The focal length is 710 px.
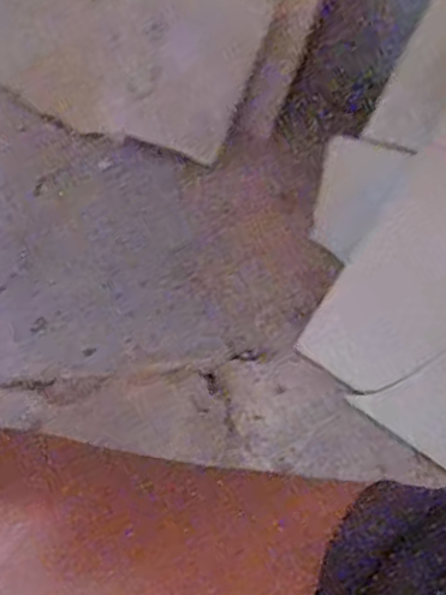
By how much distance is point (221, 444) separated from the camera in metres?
0.62

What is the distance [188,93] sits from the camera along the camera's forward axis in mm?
762

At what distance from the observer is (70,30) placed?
2.578 ft

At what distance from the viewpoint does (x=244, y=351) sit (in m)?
0.68

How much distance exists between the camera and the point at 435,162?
65.1 cm

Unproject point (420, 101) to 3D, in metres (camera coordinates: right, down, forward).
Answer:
(0.169, -0.168, 0.652)

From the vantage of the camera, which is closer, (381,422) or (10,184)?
(381,422)

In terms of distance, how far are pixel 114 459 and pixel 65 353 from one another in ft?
0.39

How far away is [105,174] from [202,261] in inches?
5.90

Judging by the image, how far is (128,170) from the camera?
0.77m

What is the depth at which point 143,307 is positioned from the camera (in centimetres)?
70.2

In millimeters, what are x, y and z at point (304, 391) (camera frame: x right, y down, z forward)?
(74, 87, 654)

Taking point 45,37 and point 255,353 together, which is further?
point 45,37

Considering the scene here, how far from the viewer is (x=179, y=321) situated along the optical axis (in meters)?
0.69

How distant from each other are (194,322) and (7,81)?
36.5cm

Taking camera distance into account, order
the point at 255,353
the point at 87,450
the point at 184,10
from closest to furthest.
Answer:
the point at 87,450, the point at 255,353, the point at 184,10

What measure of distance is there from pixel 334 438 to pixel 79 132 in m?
0.43

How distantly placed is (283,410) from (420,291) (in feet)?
0.53

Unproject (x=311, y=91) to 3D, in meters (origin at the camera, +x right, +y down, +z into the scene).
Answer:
(0.084, -0.198, 0.720)

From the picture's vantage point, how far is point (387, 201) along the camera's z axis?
0.67 metres

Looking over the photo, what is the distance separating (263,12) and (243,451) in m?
0.42

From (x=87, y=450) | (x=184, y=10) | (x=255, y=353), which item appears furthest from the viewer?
(x=184, y=10)

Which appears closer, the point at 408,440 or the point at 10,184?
the point at 408,440
